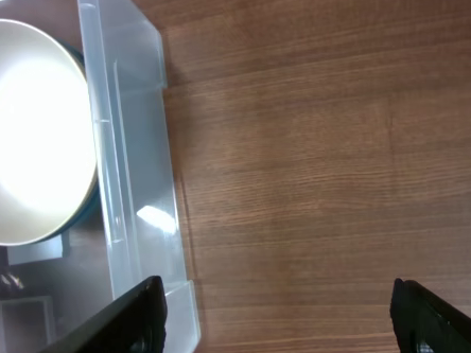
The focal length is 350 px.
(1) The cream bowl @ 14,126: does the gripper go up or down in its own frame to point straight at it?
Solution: Down.
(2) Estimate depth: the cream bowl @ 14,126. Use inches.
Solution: 13.8 inches.
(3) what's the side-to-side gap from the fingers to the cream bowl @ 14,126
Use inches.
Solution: 11.2 inches to the left.
